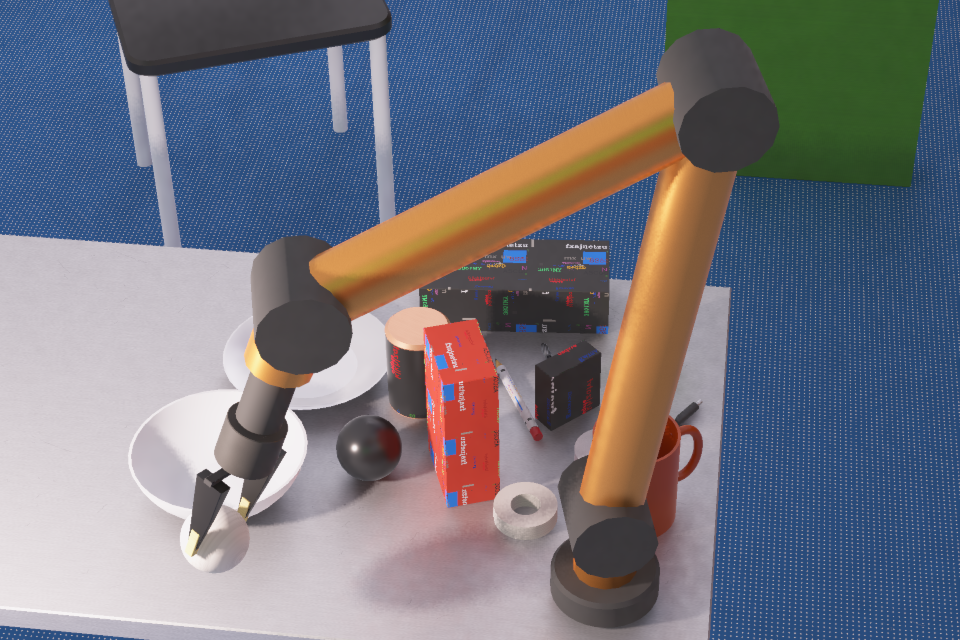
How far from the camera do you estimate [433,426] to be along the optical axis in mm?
2104

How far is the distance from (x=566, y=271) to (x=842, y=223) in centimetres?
134.0

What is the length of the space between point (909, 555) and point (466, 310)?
949 mm

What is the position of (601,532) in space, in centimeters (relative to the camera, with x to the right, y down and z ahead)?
(11.7, 20.5, 188.7)

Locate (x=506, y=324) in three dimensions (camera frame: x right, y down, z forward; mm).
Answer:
(31, 5, 2317)

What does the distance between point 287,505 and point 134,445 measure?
6.92 inches

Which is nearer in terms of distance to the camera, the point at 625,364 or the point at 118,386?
the point at 625,364

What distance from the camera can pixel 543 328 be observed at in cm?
231.8

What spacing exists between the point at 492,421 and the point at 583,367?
173 mm

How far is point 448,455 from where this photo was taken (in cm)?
205.1

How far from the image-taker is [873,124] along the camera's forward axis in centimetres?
352.8

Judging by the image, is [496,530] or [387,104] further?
[387,104]

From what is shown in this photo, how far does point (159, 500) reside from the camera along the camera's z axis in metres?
2.032

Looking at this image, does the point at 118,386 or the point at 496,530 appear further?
the point at 118,386

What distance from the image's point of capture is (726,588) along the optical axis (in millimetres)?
2852

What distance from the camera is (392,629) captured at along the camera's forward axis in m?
1.969

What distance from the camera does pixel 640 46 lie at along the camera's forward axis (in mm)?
3998

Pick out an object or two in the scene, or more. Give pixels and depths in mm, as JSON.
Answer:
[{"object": "box", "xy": [462, 412], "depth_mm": 2017}]
